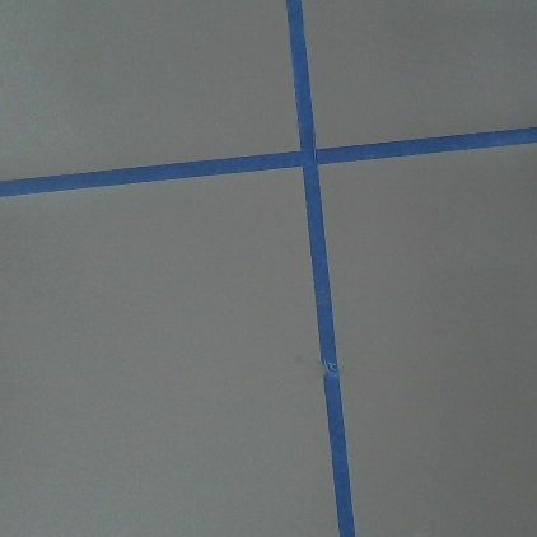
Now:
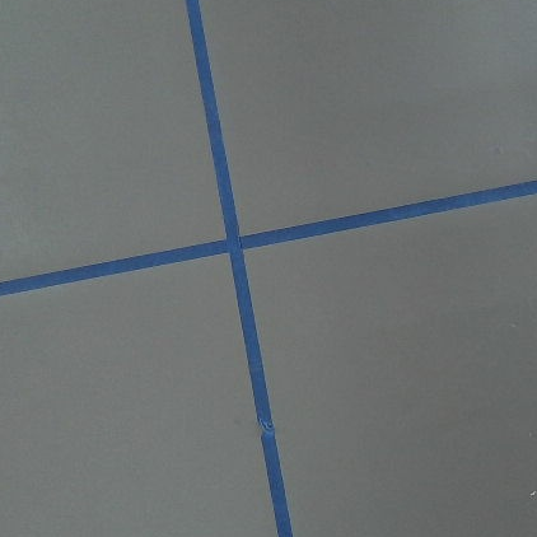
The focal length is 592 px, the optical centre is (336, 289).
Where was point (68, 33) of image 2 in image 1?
out of view
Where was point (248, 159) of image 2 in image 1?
[333, 59]
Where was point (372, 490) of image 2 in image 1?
[442, 446]
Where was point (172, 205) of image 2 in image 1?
[241, 105]
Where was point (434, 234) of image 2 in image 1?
out of view
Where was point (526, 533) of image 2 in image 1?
out of view
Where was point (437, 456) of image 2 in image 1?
[517, 416]
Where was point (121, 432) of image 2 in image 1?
[167, 358]
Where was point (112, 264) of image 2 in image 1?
[168, 167]
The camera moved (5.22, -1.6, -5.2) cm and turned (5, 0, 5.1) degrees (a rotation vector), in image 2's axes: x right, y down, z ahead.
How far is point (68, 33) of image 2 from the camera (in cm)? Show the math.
Same point in image 1: out of view, so can't triangulate
Depth by eye ≈ 45.3 cm
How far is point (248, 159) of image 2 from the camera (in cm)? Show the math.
Same point in image 1: (333, 59)
Lens distortion: small
Corrected for the turn = (333, 59) rotated by (-5, 0, -5.1) degrees = (316, 118)
Disparity in x = 316 − 248 = 68 px
Pixels from centre = 316 − 336 = -20 px
Depth = (focal length × move right − pixels from centre × move ahead) / disparity = (592 × 5.22 − (-20) × (-5.2)) / 68 = (3090.24 − 104) / 68 = 2986.24 / 68 = 43.9 cm
